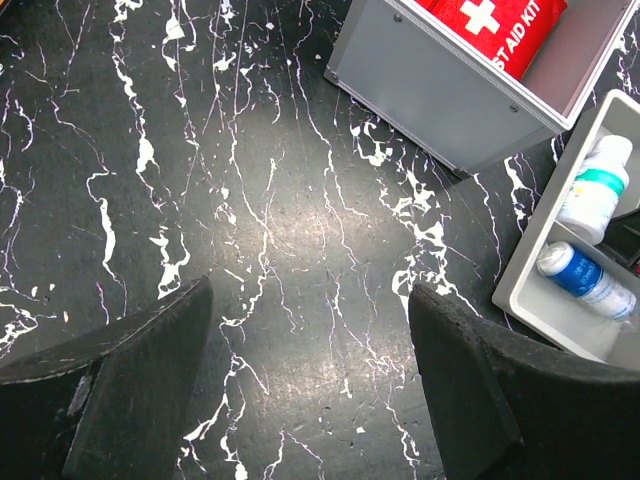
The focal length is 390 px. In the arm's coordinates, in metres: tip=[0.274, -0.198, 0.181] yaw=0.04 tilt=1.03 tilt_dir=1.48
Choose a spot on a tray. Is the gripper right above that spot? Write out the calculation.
Tray: at (545, 301)
Going straight down, the gripper lands at: (267, 296)
Gap right in the image ~ 0.251 m
Gap up in the image ~ -0.002 m
Image right, in the arm's axes = (cos(yaw), sin(yaw)) = (cos(0.04), sin(0.04)) = (0.999, 0.040)
Image up, in the arm's axes = (-sin(yaw), cos(yaw)) = (-0.040, 0.999)
Move = gap right * image right + gap up * image up = 0.251 * (0.999, 0.040) + (-0.002) * (-0.040, 0.999) = (0.251, 0.008) m
Goal = tip + move = (0.274, -0.198) + (0.251, 0.008) = (0.525, -0.190) m
Distance to move = sqrt(0.251**2 + 0.008**2) = 0.251 m
Lined up (within 0.02 m)? 0.251 >= 0.02, so no
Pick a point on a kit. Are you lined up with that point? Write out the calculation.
Kit: at (430, 90)
Going straight down, the gripper lands at: (267, 296)
Gap right in the image ~ 0.105 m
Gap up in the image ~ 0.146 m
Image right, in the arm's axes = (cos(yaw), sin(yaw)) = (cos(0.04), sin(0.04)) = (0.999, 0.040)
Image up, in the arm's axes = (-sin(yaw), cos(yaw)) = (-0.040, 0.999)
Move = gap right * image right + gap up * image up = 0.105 * (0.999, 0.040) + 0.146 * (-0.040, 0.999) = (0.099, 0.150) m
Goal = tip + move = (0.274, -0.198) + (0.099, 0.150) = (0.373, -0.048) m
Distance to move = sqrt(0.099**2 + 0.150**2) = 0.180 m
Lined up (within 0.02 m)? 0.180 >= 0.02, so no
